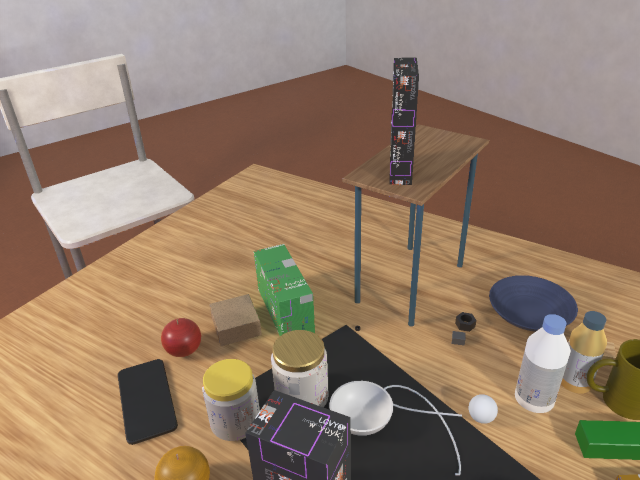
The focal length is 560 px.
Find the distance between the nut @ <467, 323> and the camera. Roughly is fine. 102cm
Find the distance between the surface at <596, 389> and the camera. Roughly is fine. 87cm
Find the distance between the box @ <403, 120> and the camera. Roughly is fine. 85cm
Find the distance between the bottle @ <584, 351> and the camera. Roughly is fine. 85cm
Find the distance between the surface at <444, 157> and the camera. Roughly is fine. 99cm
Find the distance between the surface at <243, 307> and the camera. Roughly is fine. 104cm
